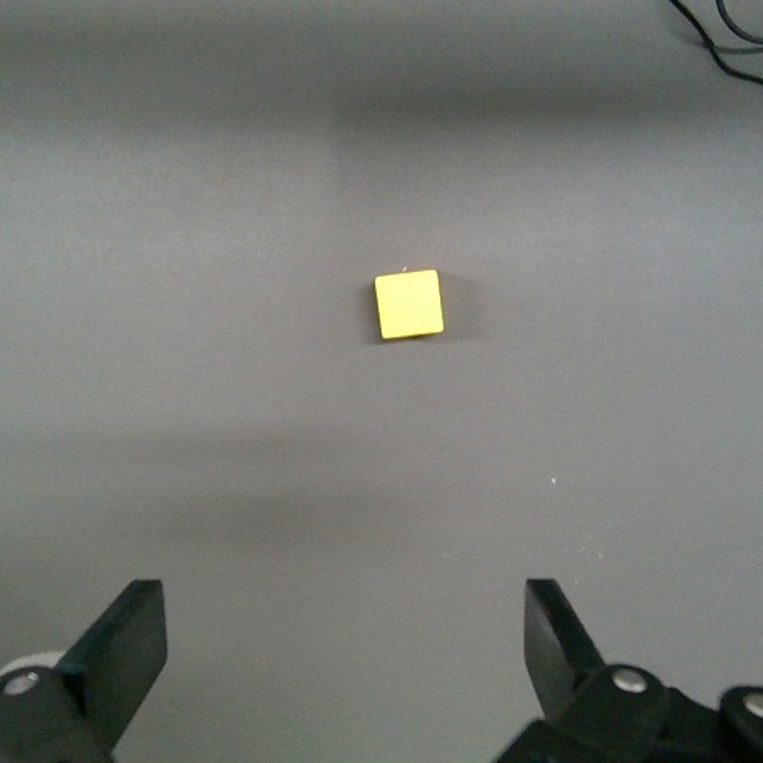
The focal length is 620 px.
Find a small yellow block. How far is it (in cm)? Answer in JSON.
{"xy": [409, 302], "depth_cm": 49.9}
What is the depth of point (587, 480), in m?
0.564
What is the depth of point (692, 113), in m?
0.500
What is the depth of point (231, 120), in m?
0.531
